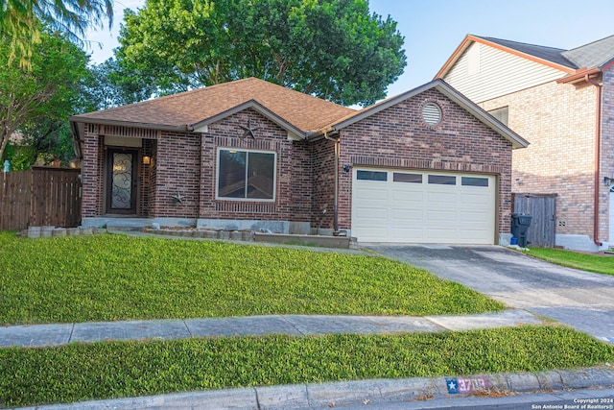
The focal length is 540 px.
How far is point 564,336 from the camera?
690 centimetres

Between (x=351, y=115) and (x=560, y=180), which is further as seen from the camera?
(x=560, y=180)

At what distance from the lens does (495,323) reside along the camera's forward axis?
7.65m

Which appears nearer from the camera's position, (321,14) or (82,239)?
(82,239)

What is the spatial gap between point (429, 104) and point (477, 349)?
420 inches

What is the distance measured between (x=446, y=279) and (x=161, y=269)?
5.37m

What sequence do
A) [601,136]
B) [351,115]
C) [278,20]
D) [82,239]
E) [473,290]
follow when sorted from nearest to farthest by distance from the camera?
[473,290] → [82,239] → [351,115] → [601,136] → [278,20]

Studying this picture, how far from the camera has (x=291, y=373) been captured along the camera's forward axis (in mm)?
5242

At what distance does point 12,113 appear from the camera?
2628cm

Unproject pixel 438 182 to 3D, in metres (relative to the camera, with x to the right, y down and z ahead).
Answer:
(3.88, -0.65, 16.05)

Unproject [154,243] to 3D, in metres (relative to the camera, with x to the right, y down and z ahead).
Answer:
(-3.25, 0.82, 11.65)

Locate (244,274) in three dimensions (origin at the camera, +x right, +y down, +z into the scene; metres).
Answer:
(-1.12, 1.24, 9.75)

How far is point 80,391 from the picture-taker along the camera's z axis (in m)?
4.62

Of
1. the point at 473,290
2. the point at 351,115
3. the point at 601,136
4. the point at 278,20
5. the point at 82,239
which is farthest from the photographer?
the point at 278,20

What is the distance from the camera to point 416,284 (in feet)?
32.6

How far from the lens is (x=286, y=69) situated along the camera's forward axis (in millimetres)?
28734

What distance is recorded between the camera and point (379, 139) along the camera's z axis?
50.2ft

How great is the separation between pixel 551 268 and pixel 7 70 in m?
21.3

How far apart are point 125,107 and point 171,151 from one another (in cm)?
221

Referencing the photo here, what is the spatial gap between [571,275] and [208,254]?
26.5 ft

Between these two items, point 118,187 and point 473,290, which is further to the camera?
point 118,187

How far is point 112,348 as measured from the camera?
18.4ft

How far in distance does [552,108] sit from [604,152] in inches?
105
